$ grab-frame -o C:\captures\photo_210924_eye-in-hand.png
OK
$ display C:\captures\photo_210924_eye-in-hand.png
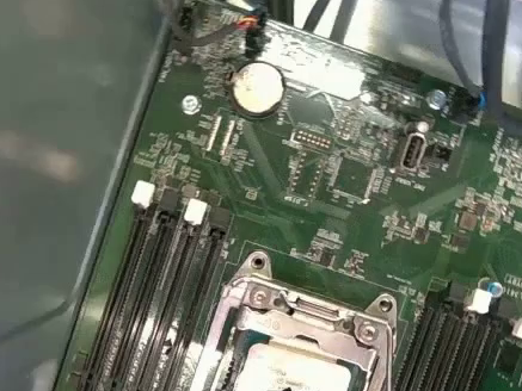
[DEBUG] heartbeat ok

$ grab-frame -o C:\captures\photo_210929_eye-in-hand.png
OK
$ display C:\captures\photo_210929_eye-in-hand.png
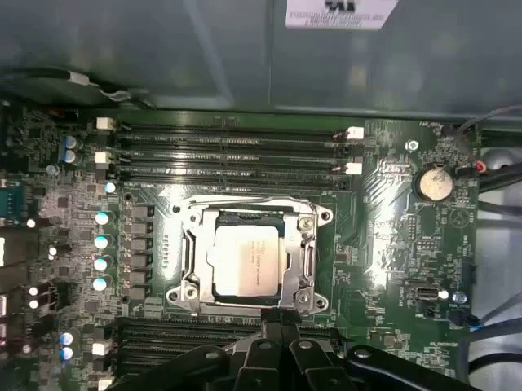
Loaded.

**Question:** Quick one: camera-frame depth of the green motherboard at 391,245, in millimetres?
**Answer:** 208 millimetres

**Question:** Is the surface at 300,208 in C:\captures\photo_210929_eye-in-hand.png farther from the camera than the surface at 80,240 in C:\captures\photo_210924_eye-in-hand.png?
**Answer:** yep

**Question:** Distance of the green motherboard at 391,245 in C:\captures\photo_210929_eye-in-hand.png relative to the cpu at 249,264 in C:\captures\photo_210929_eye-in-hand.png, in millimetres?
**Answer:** 93 millimetres

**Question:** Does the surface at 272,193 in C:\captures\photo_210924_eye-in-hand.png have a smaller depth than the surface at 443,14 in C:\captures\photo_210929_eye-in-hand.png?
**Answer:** nope

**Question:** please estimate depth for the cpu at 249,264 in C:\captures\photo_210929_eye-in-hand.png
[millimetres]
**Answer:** 201 millimetres

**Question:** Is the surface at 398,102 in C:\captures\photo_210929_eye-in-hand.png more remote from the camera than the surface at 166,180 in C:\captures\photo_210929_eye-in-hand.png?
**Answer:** nope

